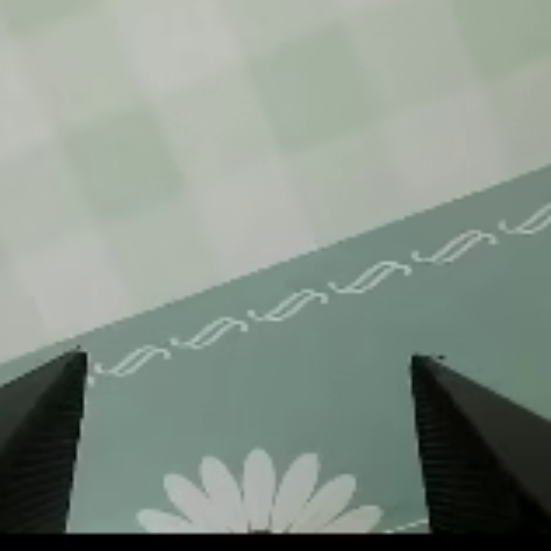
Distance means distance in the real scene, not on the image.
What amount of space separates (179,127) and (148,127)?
0.040ft

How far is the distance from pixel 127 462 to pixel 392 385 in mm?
120

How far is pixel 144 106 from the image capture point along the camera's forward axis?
31.8cm

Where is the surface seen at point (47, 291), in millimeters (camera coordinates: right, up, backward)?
(-94, -6, -344)

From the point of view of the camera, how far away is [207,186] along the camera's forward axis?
1.075 ft

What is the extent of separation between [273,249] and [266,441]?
0.09m

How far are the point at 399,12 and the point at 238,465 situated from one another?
0.20 metres

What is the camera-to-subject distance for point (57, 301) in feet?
1.13

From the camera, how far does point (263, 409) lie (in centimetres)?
35.5

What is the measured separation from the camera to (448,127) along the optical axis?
317 millimetres

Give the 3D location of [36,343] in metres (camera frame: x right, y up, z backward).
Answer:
(-0.101, -0.029, -0.353)

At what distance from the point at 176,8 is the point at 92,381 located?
0.16m

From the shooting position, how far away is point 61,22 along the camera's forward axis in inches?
12.17

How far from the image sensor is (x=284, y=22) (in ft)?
1.00

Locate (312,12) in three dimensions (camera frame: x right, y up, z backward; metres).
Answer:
(0.013, 0.097, -0.305)

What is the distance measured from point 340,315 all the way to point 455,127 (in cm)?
8.7

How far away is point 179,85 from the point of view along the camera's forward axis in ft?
1.03

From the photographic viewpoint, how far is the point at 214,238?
334mm
